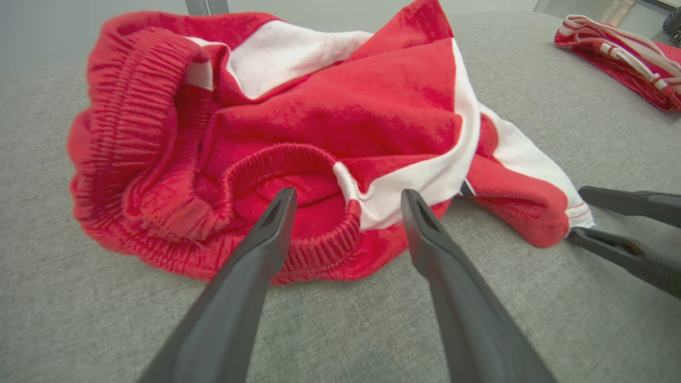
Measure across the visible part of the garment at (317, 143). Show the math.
True span ~ 20.9 cm
Edge pixels: (70, 154), (521, 134)
Apparent span = sqrt((521 - 70)**2 + (154 - 134)**2) = 451 px
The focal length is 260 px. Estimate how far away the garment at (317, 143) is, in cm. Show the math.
Distance from the camera = focal length * true span / apparent span = 260 * 20.9 / 451 = 12.0 cm
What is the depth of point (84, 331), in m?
0.093
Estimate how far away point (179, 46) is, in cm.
9.5
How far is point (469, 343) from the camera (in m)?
0.055
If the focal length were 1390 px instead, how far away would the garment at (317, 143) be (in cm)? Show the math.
Distance from the camera = focal length * true span / apparent span = 1390 * 20.9 / 451 = 64.4 cm
